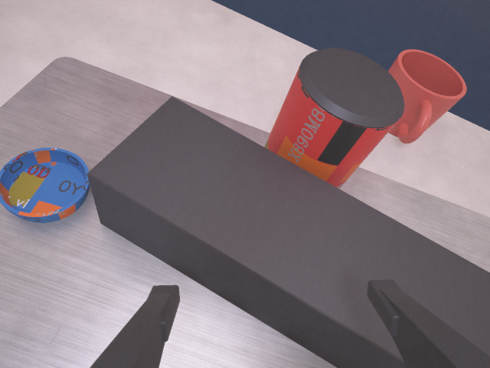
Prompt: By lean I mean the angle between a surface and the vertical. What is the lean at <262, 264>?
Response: 90 deg

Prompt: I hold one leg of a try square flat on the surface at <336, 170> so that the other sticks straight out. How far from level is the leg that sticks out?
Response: 0 deg

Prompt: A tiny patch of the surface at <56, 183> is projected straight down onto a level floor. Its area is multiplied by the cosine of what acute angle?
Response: 0 deg

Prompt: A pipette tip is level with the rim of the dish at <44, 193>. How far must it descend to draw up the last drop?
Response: 12 mm

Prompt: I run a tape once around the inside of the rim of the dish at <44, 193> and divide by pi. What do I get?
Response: 53 mm

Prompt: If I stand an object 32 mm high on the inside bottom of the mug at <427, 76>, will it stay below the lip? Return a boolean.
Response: True

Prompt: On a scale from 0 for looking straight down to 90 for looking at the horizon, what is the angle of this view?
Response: 36 deg

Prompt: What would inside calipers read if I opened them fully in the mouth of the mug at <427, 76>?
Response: 68 mm

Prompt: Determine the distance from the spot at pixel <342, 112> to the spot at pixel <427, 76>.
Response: 248 mm

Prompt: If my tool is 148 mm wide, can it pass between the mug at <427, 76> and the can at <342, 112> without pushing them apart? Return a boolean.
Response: False

